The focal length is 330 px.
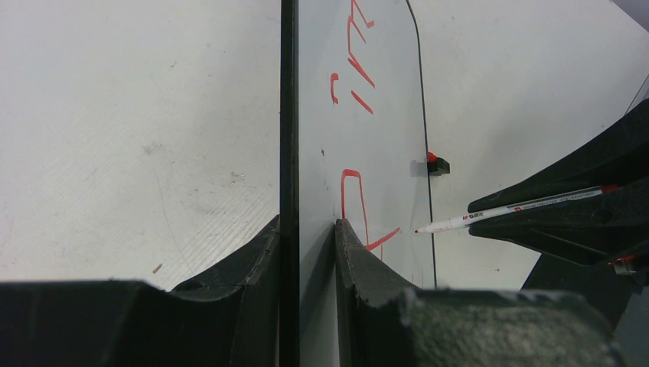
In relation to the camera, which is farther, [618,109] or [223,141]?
[618,109]

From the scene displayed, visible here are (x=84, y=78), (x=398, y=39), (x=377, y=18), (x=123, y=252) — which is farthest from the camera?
(x=84, y=78)

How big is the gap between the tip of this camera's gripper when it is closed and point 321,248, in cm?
1.9

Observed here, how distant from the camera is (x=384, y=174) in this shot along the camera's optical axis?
228mm

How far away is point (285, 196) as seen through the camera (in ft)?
0.392

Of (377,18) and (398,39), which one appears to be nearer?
(377,18)

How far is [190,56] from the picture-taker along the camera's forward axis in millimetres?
386

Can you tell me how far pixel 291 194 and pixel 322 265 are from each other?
0.107ft

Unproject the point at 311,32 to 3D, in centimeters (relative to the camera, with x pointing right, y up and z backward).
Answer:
(-0.5, 6.9, -14.6)

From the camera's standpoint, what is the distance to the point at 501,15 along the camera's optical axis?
1.555ft

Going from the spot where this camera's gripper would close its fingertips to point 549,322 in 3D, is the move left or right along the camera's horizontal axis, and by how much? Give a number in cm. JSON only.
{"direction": "right", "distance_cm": 2.7}

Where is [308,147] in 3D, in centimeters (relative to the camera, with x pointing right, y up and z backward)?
(-0.6, 1.6, -13.1)

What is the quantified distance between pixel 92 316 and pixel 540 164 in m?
0.518

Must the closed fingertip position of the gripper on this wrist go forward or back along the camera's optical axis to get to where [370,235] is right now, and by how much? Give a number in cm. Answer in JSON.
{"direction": "forward", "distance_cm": 3.9}

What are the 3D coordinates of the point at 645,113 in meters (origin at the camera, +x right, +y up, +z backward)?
(0.163, 0.037, -0.165)

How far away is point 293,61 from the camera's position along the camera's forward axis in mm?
128

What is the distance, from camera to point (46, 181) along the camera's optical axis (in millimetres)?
340

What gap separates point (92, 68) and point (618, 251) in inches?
19.54

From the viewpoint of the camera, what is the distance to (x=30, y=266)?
12.80 inches

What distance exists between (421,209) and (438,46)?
0.249m

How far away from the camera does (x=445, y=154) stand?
0.419 meters

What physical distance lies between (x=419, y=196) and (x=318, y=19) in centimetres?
22.2

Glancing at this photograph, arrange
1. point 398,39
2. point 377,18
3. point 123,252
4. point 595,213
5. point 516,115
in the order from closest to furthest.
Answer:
point 595,213 → point 377,18 → point 398,39 → point 123,252 → point 516,115

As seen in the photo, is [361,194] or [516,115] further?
[516,115]

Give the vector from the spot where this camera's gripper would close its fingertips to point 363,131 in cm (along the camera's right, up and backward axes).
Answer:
(2.9, 5.0, -4.7)

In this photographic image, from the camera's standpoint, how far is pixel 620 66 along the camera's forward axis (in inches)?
19.35

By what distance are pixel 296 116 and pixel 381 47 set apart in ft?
0.543
